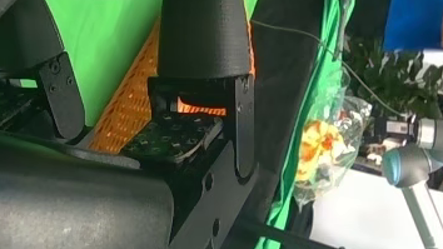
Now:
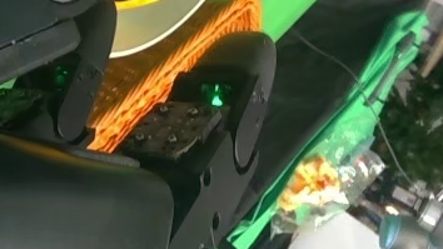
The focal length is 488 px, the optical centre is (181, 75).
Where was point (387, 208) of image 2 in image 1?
[386, 144]
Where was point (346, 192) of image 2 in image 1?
[350, 141]
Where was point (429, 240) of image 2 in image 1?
[432, 157]
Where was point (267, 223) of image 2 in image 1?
[291, 199]
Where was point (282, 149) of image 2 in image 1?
[281, 127]
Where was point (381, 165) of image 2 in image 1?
[367, 107]
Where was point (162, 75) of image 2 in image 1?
hidden
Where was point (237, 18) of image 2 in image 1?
hidden
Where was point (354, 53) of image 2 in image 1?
[307, 18]
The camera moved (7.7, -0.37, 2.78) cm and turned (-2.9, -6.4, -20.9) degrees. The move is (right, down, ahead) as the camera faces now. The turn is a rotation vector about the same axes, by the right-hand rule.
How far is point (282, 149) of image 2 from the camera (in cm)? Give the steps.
Match in image 1: (281, 127)
Lens distortion: small
With the camera's turn undone = (281, 127) rotated by (2.9, 6.4, 20.9) degrees = (316, 147)
Disparity in x = 316 - 282 = 34 px
Pixels from centre = 316 - 181 = 135 px
Depth = (focal length * move right - pixels from centre * move ahead) / disparity = (488 * 7.7 - 135 * 2.78) / 34 = (3757.6 - 375.3) / 34 = 3382.3 / 34 = 99.5 cm
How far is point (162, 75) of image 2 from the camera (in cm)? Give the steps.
Match in image 1: hidden, so can't triangulate
Depth by eye ≈ 40.6 cm
